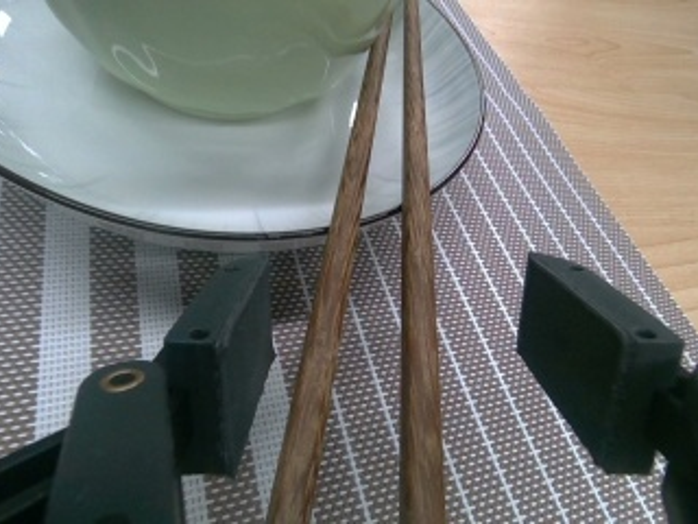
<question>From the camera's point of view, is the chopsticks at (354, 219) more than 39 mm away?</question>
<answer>Yes</answer>
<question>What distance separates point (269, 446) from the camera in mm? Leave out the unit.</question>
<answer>113</answer>
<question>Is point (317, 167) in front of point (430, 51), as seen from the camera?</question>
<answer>Yes</answer>
